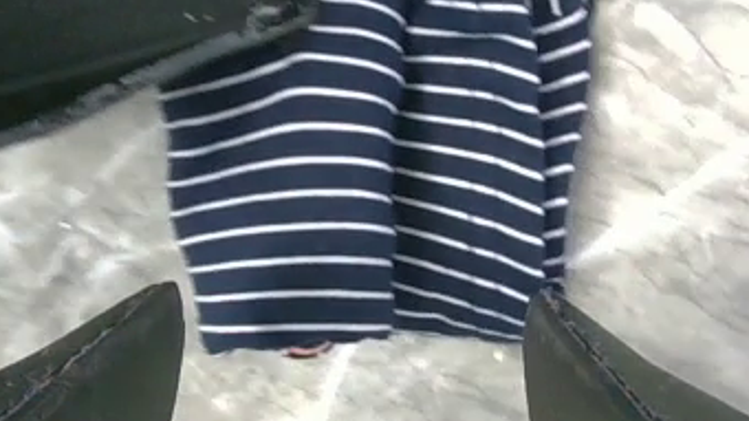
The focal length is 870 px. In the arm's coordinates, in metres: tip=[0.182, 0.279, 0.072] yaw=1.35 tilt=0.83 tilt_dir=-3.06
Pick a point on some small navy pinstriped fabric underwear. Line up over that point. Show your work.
Small navy pinstriped fabric underwear: pixel (373, 162)
Spot straight below the gripper: (394, 283)
Error right in the picture ≈ -0.004 m
Error up in the picture ≈ 0.025 m
Picture right, in the arm's axes = (cos(yaw), sin(yaw)) = (cos(1.35), sin(1.35)) = (0.219, 0.976)
Picture up, in the arm's axes = (-sin(yaw), cos(yaw)) = (-0.976, 0.219)
Move = error right · picture right + error up · picture up = -0.004 · (0.219, 0.976) + 0.025 · (-0.976, 0.219) = (-0.025, 0.002) m
Target = tip + move = (0.182, 0.279) + (-0.025, 0.002) = (0.157, 0.281) m
Length of the move = √((-0.025)² + 0.002²) = 0.025 m
Lined up already (within 0.02 m)? 0.025 ≥ 0.02, so no
